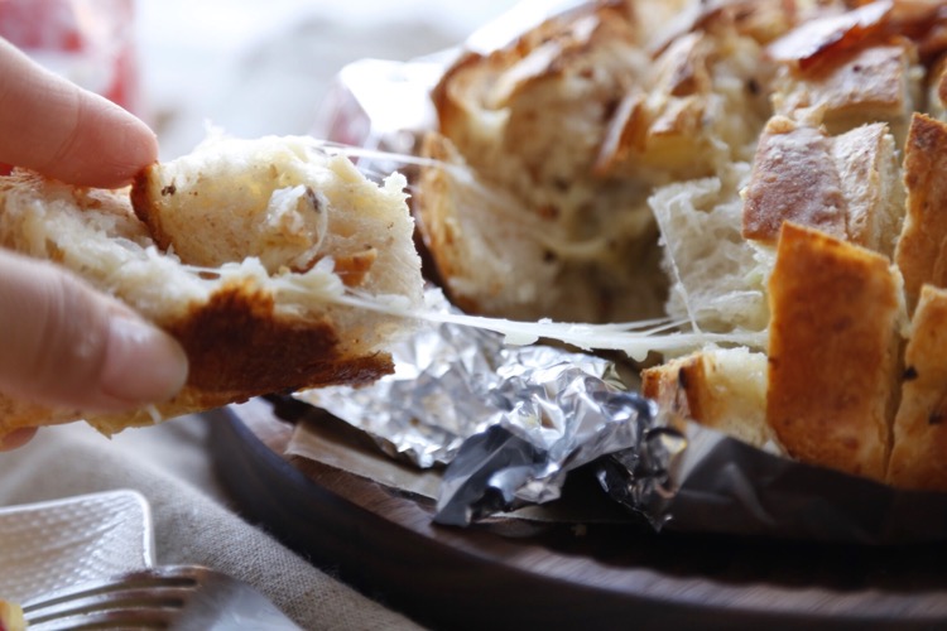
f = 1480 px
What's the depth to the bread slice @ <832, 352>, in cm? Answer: 34.2 cm
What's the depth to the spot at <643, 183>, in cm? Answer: 46.6 cm
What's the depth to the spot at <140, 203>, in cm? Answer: 37.4 cm
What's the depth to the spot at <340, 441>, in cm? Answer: 40.1 cm
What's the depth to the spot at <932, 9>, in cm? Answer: 42.8 cm
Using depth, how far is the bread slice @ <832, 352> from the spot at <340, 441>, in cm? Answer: 13.5 cm
